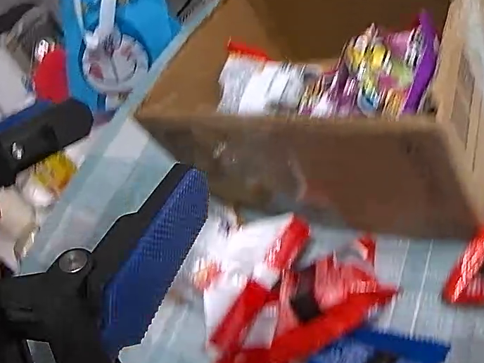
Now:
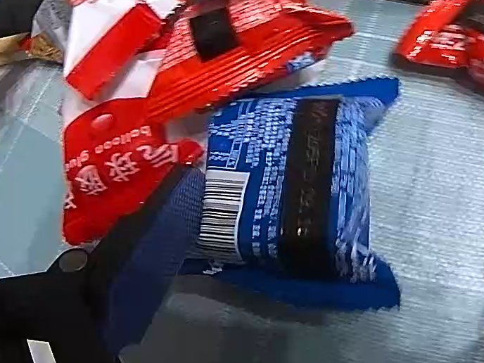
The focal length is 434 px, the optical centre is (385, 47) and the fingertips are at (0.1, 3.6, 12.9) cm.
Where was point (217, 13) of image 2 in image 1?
[306, 296]
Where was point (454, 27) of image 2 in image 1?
[480, 277]
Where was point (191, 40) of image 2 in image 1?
[292, 311]
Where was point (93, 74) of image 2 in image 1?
[228, 335]
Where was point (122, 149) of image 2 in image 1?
out of view
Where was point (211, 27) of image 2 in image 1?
[307, 304]
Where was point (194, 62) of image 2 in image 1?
[297, 326]
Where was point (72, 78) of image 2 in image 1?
[213, 339]
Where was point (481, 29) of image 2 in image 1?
out of view
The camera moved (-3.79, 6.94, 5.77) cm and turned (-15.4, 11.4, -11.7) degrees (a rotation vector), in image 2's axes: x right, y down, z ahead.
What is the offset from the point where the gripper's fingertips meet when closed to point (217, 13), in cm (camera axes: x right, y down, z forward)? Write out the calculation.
In image 1: (306, 296)
Lens distortion: too large to triangulate
Depth ≈ 14.4 cm
Right of the camera ≈ -5.9 cm
Down from the camera ≈ -1.2 cm
From the fingertips = (right, down, depth) - fingertips = (-5.9, -1.2, 14.4) - (0.1, 3.6, 12.9) = (-6.0, -4.8, 1.5) cm
Would closing now pinch that exact spot? no
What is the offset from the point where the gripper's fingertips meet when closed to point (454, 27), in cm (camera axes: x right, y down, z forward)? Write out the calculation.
In image 1: (480, 277)
Lens distortion: too large to triangulate
Depth ≈ 16.0 cm
Right of the camera = (x - centre x) × depth / focal length = (454 - 385) × 16.0 / 434 = 2.5 cm
Down from the camera = (y - centre y) × depth / focal length = (27 - 47) × 16.0 / 434 = -0.7 cm
From the fingertips = (right, down, depth) - fingertips = (2.5, -0.7, 16.0) - (0.1, 3.6, 12.9) = (2.4, -4.3, 3.1) cm
Would closing now pinch that exact spot? no
